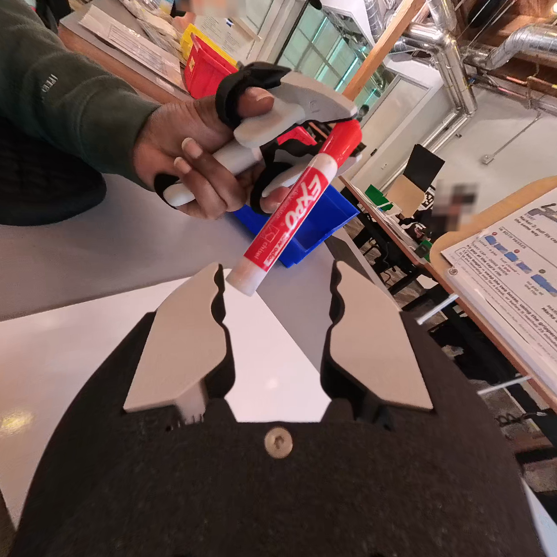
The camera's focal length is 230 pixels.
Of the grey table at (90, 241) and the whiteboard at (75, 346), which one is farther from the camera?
grey table

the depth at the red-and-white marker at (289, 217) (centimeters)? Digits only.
12.6

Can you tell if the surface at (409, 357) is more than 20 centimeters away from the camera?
Nope

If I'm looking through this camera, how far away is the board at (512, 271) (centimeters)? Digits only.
35.9

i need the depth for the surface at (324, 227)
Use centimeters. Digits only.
61.2

